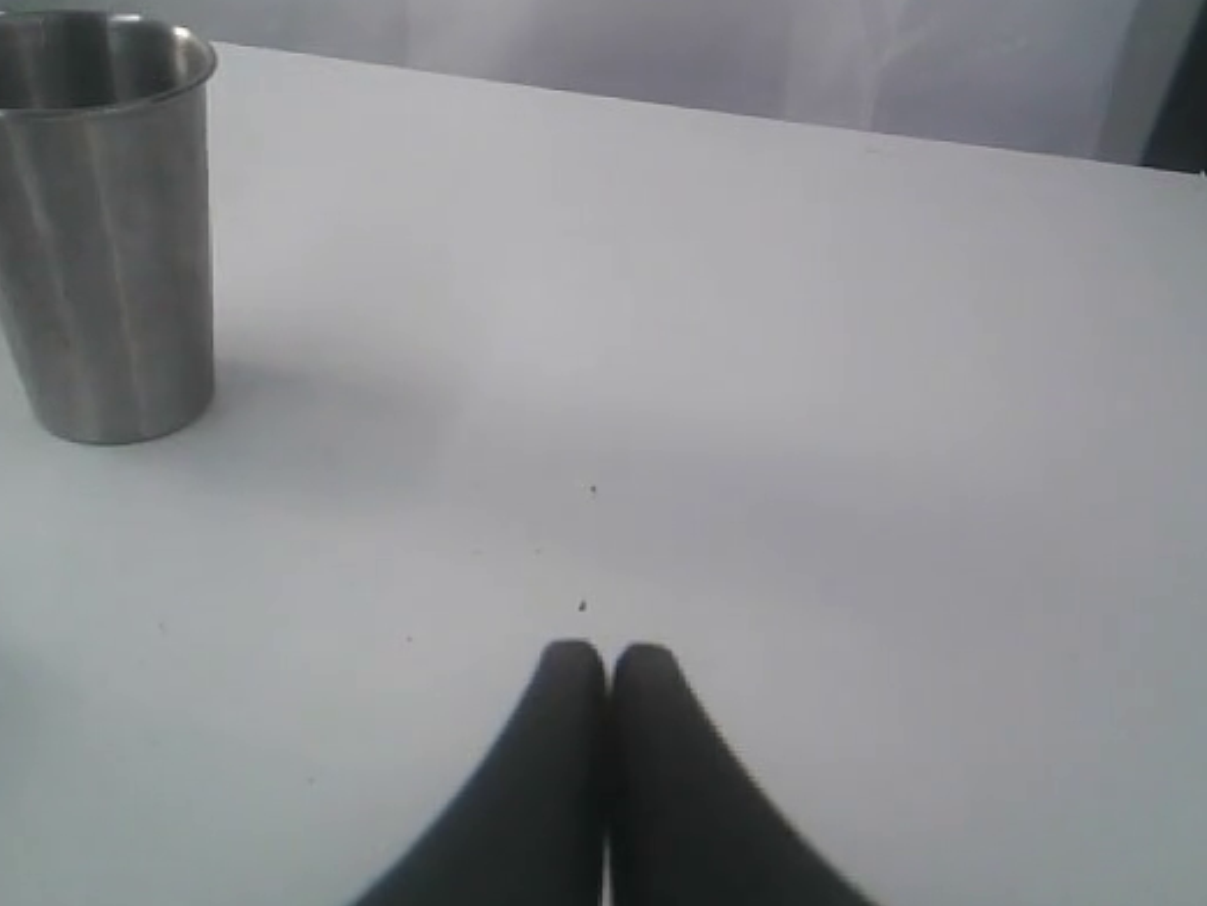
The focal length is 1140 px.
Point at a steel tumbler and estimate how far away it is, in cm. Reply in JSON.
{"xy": [77, 225], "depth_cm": 33.8}
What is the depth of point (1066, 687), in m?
0.344
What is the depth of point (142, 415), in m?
0.391
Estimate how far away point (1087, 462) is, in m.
0.440
